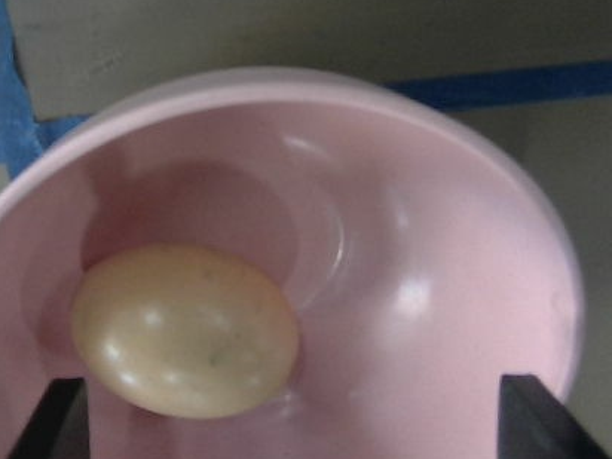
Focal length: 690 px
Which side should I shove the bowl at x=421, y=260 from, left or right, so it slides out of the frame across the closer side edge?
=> left
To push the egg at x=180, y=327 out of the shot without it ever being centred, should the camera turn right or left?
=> right
